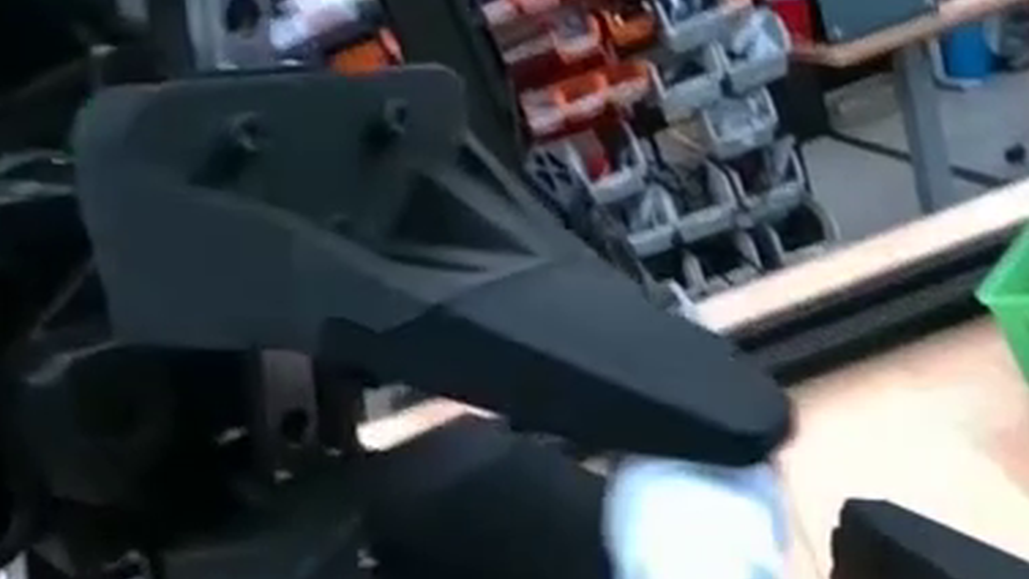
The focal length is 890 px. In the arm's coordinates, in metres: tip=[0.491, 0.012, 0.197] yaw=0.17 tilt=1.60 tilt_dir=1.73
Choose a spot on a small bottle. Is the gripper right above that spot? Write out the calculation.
Small bottle: at (694, 517)
Where the gripper would land: (599, 525)
Offset right in the image ≈ 0.010 m
Offset up in the image ≈ -0.029 m
Image right, in the arm's axes = (cos(yaw), sin(yaw)) = (cos(0.17), sin(0.17)) = (0.986, 0.169)
Image up, in the arm's axes = (-sin(yaw), cos(yaw)) = (-0.169, 0.986)
Move = offset right × image right + offset up × image up = 0.010 × (0.986, 0.169) + (-0.029) × (-0.169, 0.986) = (0.015, -0.027) m
Goal = tip + move = (0.491, 0.012) + (0.015, -0.027) = (0.506, -0.015) m
Distance to move = √(0.015² + (-0.027)²) = 0.031 m
Lined up (within 0.02 m)? 0.031 ≥ 0.02, so no
